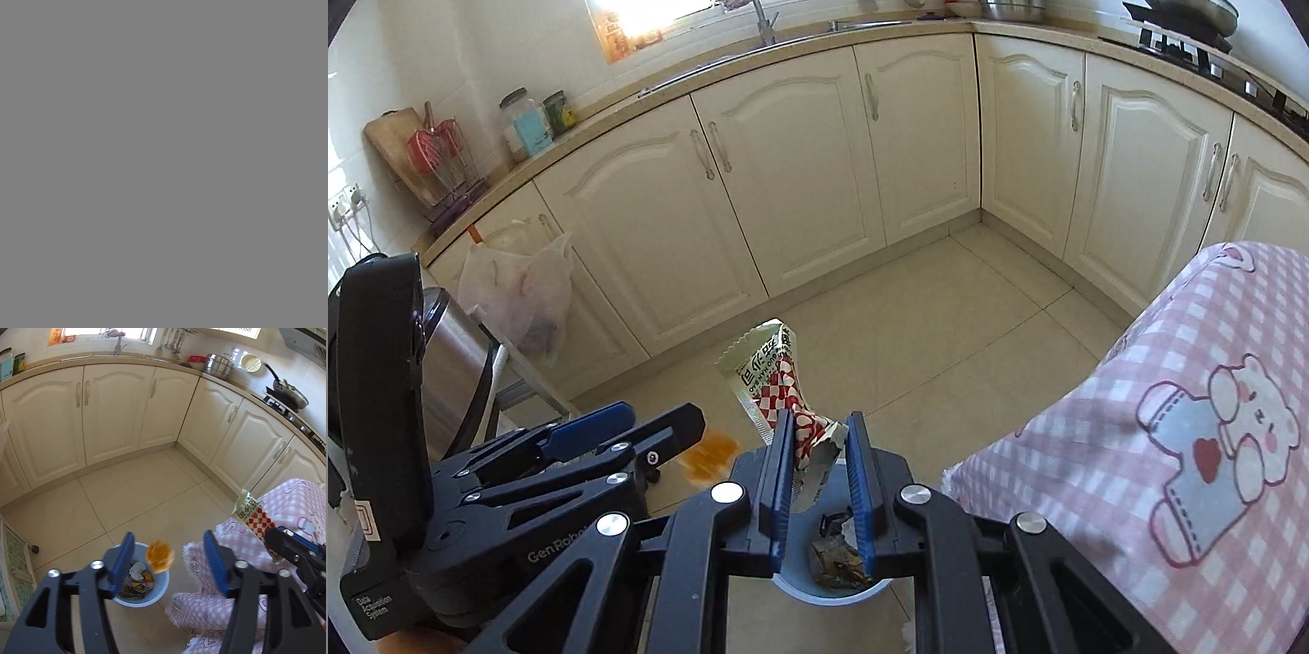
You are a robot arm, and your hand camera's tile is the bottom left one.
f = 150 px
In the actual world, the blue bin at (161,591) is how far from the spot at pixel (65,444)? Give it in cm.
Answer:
87.9 centimetres
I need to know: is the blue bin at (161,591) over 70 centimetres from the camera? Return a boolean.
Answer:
false
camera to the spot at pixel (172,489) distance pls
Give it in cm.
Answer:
112.4 centimetres
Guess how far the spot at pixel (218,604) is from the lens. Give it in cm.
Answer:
28.4 centimetres
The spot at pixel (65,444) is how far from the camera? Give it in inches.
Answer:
29.0 inches
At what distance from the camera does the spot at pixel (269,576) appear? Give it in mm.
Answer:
61 millimetres
